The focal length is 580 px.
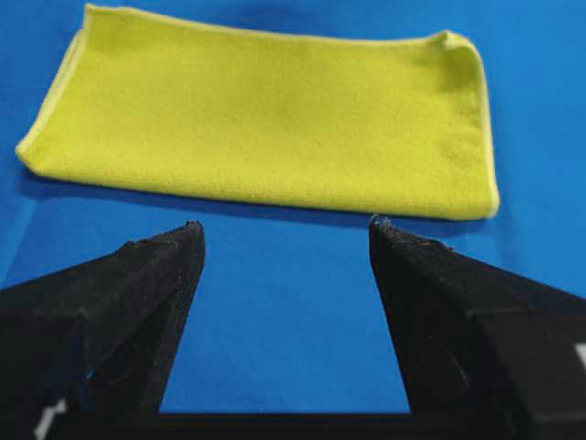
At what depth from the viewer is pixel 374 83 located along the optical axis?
15.33 inches

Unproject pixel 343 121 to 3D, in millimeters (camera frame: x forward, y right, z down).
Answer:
(373, 39, -61)

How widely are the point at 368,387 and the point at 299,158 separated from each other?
142 millimetres

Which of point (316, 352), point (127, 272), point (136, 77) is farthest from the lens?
point (136, 77)

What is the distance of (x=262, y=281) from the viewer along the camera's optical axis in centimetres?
31.9

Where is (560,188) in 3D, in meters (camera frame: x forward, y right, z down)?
(0.359, 0.172, -0.017)

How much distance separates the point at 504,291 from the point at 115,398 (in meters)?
0.075

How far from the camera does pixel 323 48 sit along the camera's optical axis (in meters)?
0.402

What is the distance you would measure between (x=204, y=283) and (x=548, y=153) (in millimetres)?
235

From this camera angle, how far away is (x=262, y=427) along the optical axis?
7.1cm

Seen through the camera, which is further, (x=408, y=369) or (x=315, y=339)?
(x=315, y=339)

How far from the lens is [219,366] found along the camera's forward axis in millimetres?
288

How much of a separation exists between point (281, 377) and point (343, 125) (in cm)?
16.7

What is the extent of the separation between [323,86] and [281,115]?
0.037m

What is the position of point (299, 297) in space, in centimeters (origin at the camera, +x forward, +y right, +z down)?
(31.4, 0.9, 4.4)

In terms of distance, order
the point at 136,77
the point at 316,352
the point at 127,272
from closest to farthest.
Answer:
the point at 127,272 < the point at 316,352 < the point at 136,77

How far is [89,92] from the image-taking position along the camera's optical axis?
386 mm

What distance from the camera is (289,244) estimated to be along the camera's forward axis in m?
0.336

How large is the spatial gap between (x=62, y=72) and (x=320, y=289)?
231 mm

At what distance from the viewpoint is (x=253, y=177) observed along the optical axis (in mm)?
346

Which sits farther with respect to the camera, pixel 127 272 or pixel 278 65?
pixel 278 65

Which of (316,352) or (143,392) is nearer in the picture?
(143,392)

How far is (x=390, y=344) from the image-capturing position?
300 millimetres
